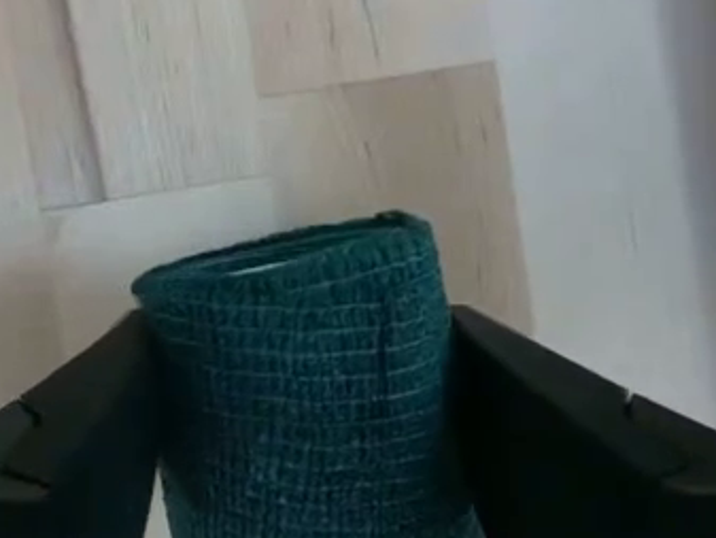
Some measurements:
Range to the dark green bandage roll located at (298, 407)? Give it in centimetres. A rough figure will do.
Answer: 9 cm
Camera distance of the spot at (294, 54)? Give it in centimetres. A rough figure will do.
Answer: 12 cm
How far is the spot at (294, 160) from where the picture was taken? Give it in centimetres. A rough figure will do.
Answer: 13 cm
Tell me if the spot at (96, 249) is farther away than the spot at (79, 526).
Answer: yep
